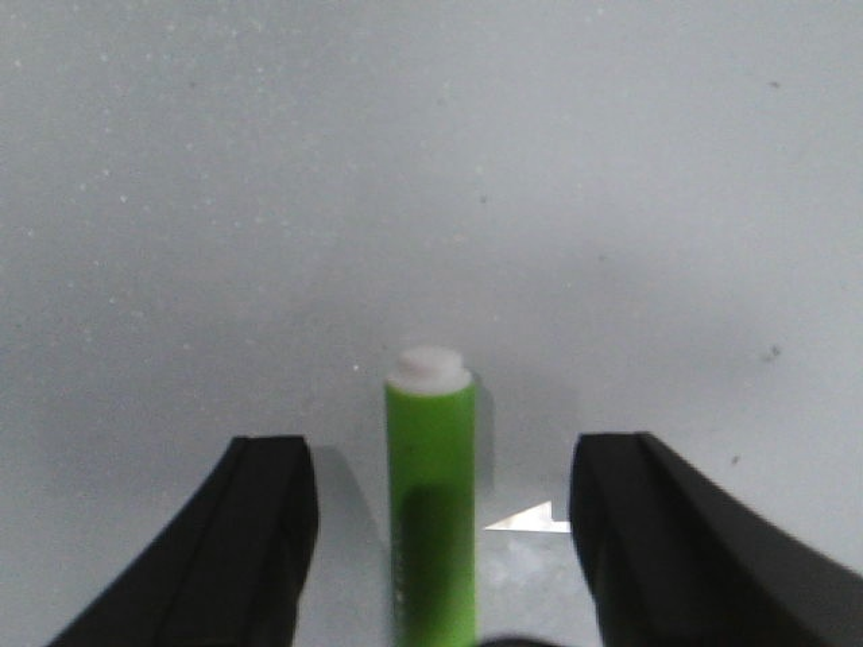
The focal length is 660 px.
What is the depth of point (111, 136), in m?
0.117
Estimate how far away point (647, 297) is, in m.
0.124
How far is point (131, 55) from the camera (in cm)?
11.5
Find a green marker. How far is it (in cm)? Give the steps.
Location: (429, 387)
Edges: (390, 497), (473, 496)
Size in pixels = sqrt((473 - 390)^2 + (497 - 496)^2) = 83 px
Real size: about 1.5 cm
Depth = focal length * real size / size in pixels = 660 * 1.5 / 83 = 11.9 cm
